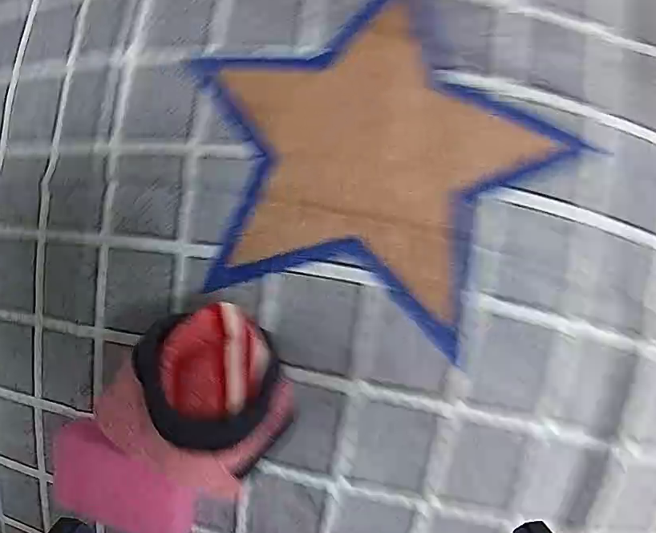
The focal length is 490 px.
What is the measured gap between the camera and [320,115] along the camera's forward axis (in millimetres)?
178

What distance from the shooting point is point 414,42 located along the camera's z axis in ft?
0.561

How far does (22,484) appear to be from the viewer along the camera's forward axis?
0.682 ft

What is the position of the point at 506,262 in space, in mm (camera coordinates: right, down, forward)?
(63, -3, 168)

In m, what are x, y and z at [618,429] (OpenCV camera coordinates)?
(0.114, 0.056, 0.160)

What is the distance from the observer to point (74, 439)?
0.602 ft

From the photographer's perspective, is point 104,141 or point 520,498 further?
point 104,141

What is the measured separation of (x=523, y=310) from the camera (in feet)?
0.548

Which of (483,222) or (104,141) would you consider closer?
(483,222)

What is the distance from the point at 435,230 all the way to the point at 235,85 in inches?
3.67

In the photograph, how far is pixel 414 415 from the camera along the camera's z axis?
0.572 feet

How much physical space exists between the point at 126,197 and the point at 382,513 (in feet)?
0.542

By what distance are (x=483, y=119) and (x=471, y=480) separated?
0.440ft

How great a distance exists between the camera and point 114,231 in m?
0.193

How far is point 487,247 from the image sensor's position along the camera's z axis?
16.9 centimetres

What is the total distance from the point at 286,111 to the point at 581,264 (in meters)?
0.120

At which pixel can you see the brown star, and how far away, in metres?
(374, 153), 0.175 metres
